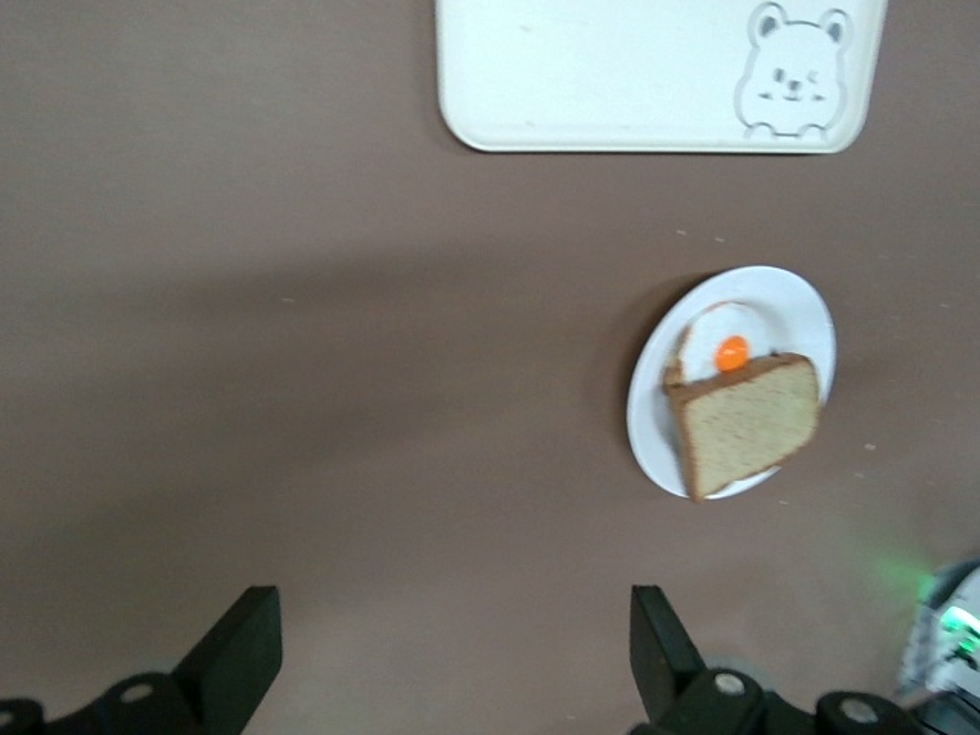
The lateral correction needed for the egg @ x=726, y=336 is to the right.
The up/down move of the end effector in its own frame that lines it up with the egg @ x=726, y=336 is 65 millimetres up.
The TCP must translate sideways to align with the slice @ x=746, y=417, by 228 millimetres to the right.
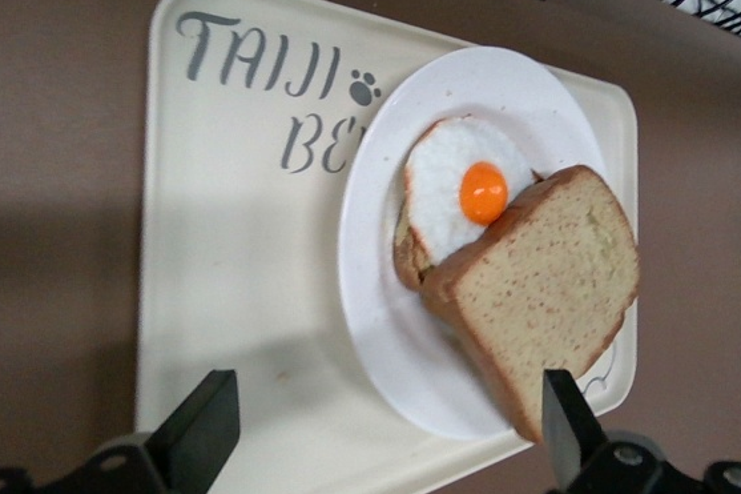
The lateral correction needed for the egg @ x=466, y=169 is to the right.
The up/down move of the end effector in its own frame that lines it up with the egg @ x=466, y=169 is 60 millimetres up.
The TCP must translate sideways to align with the slice @ x=534, y=298, by 72 millimetres to the right.
